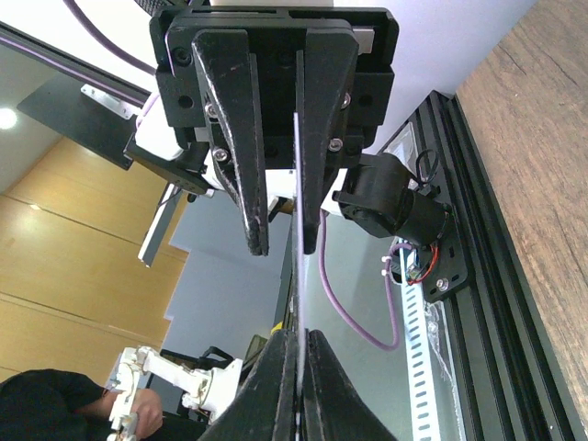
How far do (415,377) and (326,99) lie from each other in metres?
0.39

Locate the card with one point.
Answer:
(299, 277)

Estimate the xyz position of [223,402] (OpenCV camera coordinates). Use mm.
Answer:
(-180, 479, 934)

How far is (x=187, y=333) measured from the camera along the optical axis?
3.23 meters

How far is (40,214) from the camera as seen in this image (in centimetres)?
330.6

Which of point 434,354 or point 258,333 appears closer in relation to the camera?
point 434,354

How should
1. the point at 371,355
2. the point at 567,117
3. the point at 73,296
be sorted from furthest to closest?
the point at 73,296 → the point at 371,355 → the point at 567,117

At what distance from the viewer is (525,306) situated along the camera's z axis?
32.8 centimetres

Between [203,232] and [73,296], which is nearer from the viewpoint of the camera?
[73,296]

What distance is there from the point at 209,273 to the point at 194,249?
0.30 metres

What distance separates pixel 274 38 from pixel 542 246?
324 mm

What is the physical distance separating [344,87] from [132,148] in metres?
0.39

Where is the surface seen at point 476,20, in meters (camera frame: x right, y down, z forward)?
(0.291, -0.316, 0.560)

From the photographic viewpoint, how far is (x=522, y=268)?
34.8 centimetres

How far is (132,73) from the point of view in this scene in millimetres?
702

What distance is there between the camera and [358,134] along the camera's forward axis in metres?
0.17

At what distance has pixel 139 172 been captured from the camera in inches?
149.60

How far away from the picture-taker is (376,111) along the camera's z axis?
174 mm
